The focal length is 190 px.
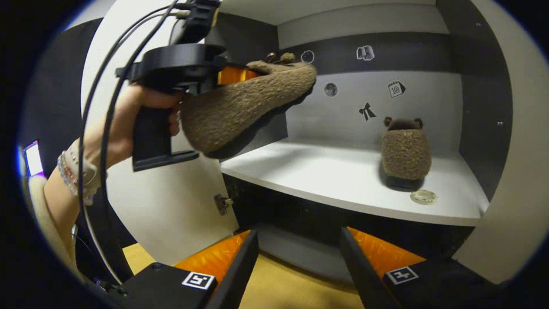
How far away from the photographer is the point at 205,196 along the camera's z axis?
0.371 m

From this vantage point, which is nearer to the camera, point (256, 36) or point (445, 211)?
point (445, 211)

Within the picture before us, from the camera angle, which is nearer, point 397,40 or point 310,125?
point 397,40

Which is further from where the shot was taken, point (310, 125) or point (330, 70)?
point (310, 125)

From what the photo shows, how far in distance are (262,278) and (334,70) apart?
659 mm

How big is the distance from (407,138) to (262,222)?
40.9 cm

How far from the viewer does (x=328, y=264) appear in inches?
11.31

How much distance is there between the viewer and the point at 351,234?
12.5cm

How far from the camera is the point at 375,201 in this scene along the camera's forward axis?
0.189 metres

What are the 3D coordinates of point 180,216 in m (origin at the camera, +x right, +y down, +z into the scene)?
(-0.197, 0.144, 0.327)

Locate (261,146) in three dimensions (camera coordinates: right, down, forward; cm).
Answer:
(-3.7, -2.5, 51.1)

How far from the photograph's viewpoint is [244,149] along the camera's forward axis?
18.32 inches

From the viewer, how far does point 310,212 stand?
47.3 cm

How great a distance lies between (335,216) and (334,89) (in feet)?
1.249

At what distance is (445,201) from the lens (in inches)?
5.60

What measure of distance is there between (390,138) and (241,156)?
33.5 cm

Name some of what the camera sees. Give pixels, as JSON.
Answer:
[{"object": "cabinet", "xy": [524, 129]}]

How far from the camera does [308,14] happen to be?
39.7 centimetres
